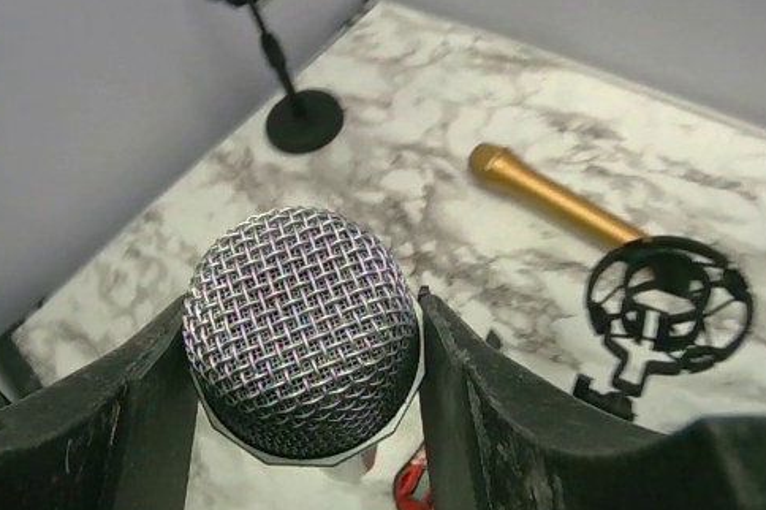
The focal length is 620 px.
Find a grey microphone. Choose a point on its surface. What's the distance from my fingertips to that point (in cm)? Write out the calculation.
Where the fingertips would meet: pixel (312, 307), depth ≈ 14.9 cm
Grey microphone: pixel (339, 371), depth ≈ 9.5 cm
Ahead = object depth − fingertip depth = 9.5 − 14.9 = -5.4 cm
Right of the fingertips ≈ 0.6 cm
Down from the fingertips ≈ 0.3 cm
Total distance = √(ahead² + right² + down²) = √((-5.4)² + 0.6² + 0.3²) = 5.4 cm
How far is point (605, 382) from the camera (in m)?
0.548
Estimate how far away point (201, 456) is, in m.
0.040
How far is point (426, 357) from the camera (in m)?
0.121
